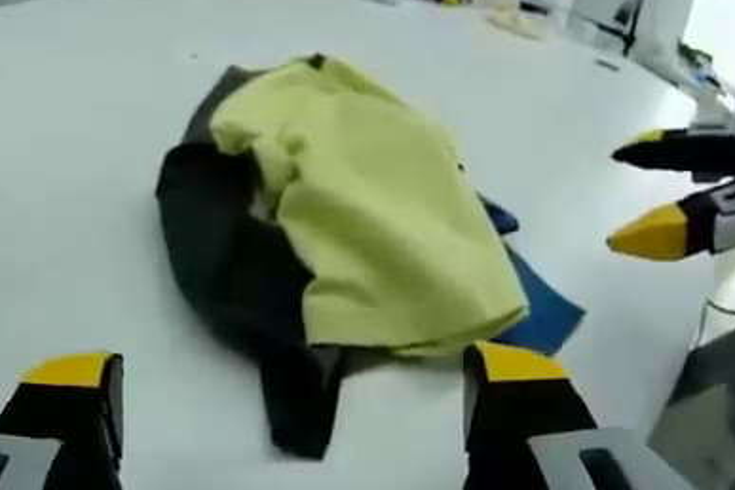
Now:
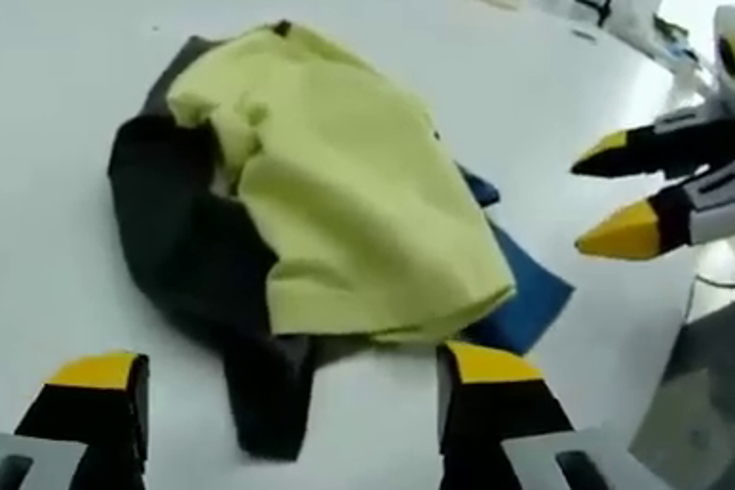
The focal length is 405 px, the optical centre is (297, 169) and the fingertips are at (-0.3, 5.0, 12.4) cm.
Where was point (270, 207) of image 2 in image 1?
[307, 231]
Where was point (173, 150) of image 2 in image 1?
[213, 175]
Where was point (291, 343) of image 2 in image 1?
[324, 352]
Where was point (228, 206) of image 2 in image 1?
[268, 228]
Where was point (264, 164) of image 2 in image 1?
[302, 191]
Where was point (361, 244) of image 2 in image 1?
[388, 265]
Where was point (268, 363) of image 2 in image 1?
[304, 368]
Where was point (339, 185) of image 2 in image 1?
[369, 211]
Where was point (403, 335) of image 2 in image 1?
[424, 349]
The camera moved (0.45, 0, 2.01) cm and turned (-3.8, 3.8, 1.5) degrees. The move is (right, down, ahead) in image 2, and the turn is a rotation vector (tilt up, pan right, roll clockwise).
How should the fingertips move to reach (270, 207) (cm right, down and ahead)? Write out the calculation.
Match in image 1: (307, 231)
Lens distortion: small
With the camera's turn undone = (307, 231) rotated by (3.8, -3.8, -1.5) degrees = (281, 204)
Parallax in x = 281 − 270 = 11 px
Pixels from centre = 281 − 297 = -16 px
Depth = (focal length × move right − pixels from centre × move ahead) / parallax = (405 × 0.45 − (-16) × 2.01) / 11 = (182.25 − (-32.16)) / 11 = 214.41 / 11 = 19.5 cm
Right of the camera = (x − centre x) × depth / focal length = (270 − 297) × 19.5 / 405 = -1.3 cm
Down from the camera = (y − centre y) × depth / focal length = (207 − 169) × 19.5 / 405 = 1.8 cm
From the fingertips = (right, down, depth) − fingertips = (-1.3, 1.8, 19.5) − (-0.3, 5.0, 12.4) = (-1.0, -3.2, 7.1) cm
Is that point where the fingertips would close? no
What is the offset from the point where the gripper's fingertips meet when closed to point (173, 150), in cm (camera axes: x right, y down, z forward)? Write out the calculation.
Match in image 1: (213, 175)
Lens distortion: too large to triangulate
Depth by eye ≈ 22.9 cm
Right of the camera ≈ -7.2 cm
Down from the camera ≈ -1.1 cm
From the fingertips = (right, down, depth) − fingertips = (-7.2, -1.1, 22.9) − (-0.3, 5.0, 12.4) = (-6.9, -6.1, 10.5) cm
Is that point where the fingertips would close? no
